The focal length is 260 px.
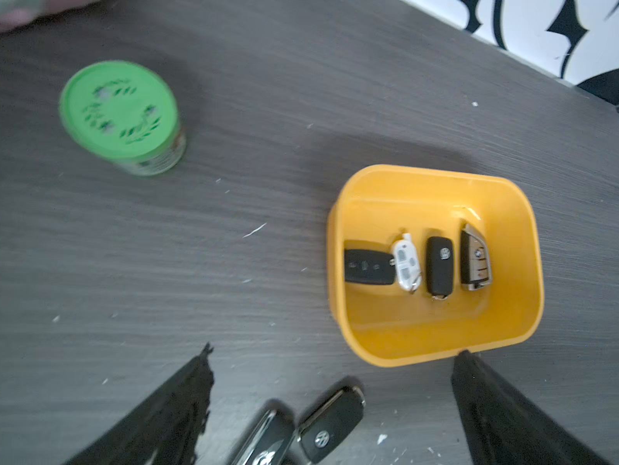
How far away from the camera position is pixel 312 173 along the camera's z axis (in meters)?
0.284

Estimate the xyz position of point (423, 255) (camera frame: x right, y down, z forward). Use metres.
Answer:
(0.137, 0.025, 0.302)

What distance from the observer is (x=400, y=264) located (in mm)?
279

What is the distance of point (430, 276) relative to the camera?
0.288m

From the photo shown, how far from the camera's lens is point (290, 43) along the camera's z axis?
0.295 m

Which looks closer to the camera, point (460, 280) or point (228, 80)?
point (228, 80)

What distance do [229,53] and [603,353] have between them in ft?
2.167

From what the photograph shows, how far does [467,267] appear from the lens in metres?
0.304

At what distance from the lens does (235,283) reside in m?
0.252

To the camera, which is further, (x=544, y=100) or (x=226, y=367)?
(x=544, y=100)

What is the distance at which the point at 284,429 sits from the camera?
235 millimetres

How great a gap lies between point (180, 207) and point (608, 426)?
65.2 cm

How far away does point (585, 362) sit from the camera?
0.364m

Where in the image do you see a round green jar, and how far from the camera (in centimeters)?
(120, 116), 19.5 centimeters

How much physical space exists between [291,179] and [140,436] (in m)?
0.232

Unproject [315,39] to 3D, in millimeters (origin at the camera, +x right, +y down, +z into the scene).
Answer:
(9, -216, 304)

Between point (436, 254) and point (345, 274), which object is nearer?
point (345, 274)

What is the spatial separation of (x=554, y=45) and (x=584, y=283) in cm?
38.1
